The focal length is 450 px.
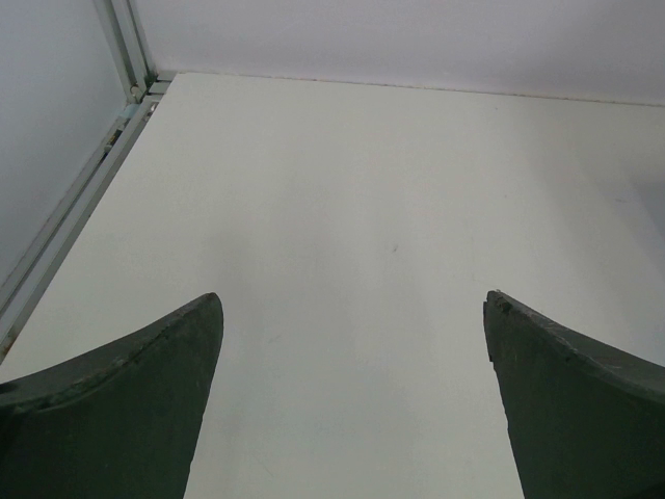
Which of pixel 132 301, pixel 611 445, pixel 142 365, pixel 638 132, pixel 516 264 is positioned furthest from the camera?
pixel 638 132

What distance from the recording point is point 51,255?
362 mm

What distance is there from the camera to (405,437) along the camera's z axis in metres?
0.245

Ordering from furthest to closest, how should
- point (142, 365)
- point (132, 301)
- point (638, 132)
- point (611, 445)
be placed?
point (638, 132)
point (132, 301)
point (142, 365)
point (611, 445)

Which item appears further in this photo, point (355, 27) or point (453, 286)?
point (355, 27)

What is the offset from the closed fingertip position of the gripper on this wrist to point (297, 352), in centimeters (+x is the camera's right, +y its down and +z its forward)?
(-2.8, 4.6, 13.1)

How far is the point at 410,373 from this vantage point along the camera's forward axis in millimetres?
272

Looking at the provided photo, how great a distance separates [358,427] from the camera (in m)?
0.249

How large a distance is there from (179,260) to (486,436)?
0.236 metres

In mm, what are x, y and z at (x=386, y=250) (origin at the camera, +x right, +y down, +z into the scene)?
(41, 0, 340)

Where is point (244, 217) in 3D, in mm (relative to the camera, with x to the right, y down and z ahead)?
(-69, -25, 361)

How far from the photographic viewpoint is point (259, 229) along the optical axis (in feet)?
1.154

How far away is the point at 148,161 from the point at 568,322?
1.203 ft

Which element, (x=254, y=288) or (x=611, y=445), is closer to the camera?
(x=611, y=445)

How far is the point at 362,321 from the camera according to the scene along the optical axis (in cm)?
29.6

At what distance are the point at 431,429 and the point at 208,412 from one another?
0.415 ft

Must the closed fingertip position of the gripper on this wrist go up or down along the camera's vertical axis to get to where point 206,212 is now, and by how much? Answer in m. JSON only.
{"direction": "up", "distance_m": 0.048}

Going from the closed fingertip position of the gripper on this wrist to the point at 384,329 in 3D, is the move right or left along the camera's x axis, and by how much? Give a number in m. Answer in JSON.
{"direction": "right", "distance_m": 0.028}

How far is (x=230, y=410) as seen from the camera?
0.255m

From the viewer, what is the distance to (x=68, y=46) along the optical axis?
0.418 meters

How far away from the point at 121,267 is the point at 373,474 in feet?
0.723

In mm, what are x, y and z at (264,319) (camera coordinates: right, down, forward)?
(-44, 46, 297)

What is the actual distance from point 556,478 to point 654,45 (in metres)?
0.555

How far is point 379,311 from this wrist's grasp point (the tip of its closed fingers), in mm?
157

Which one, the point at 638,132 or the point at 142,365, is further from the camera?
the point at 638,132

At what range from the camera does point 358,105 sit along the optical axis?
0.476 m

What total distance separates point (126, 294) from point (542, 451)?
0.917ft
